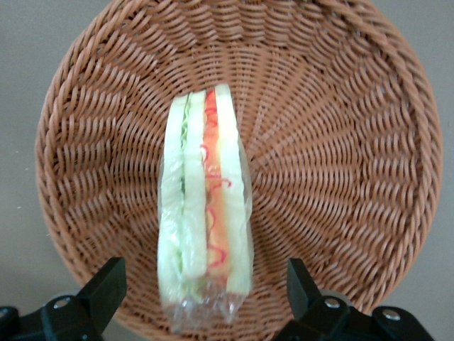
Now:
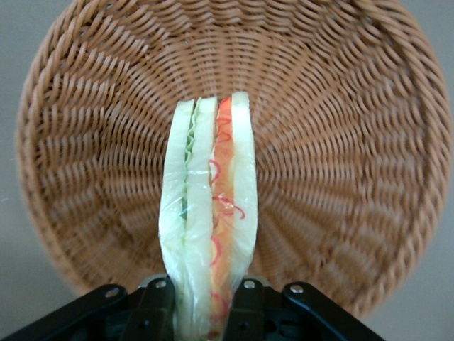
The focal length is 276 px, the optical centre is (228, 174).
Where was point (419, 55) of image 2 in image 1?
[405, 64]
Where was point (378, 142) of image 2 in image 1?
[373, 145]
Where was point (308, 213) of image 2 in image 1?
[309, 216]
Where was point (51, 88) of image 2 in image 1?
[69, 100]
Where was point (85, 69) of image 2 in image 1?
[100, 82]
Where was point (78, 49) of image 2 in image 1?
[95, 64]
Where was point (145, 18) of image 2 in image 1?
[156, 36]
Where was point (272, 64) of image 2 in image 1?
[271, 75]
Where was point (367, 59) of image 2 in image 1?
[359, 68]
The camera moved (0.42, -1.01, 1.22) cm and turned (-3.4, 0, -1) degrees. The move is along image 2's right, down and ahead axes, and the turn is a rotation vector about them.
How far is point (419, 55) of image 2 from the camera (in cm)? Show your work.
In image 1: (405, 64)
Lens distortion: small
Corrected for the turn = (405, 64) rotated by (3.4, 0, 1) degrees = (412, 48)
Disparity in x = 412 - 419 = -7 px, too small to triangulate
Estimated depth ≈ 16.8 cm
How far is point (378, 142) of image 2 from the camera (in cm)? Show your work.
In image 1: (373, 145)
Lens distortion: small
Corrected for the turn = (373, 145) rotated by (3.4, 0, 1) degrees = (375, 131)
Disparity in y = 131 - 142 = -11 px
Pixels from centre = 131 - 174 = -43 px
Depth = (focal length · move down - pixels from centre · move ahead) / disparity = (276 · (-1.01) - (-43) · 1.22) / (-11) = (-278.76 - (-52.46)) / (-11) = -226.3 / (-11) = 20.6 cm
